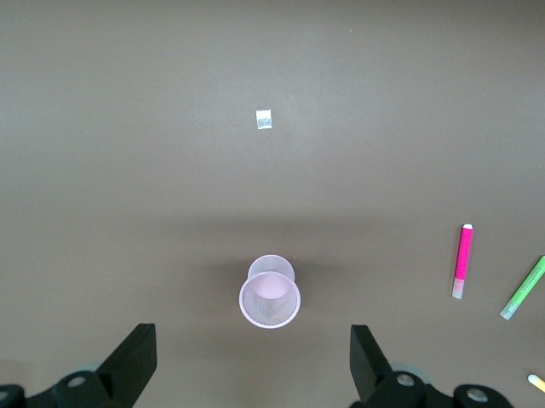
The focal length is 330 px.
What is the projected distance from the fingertips to the pink cup at <270, 297> along the approach direction? I need it in m.
=> Roughly 0.400 metres
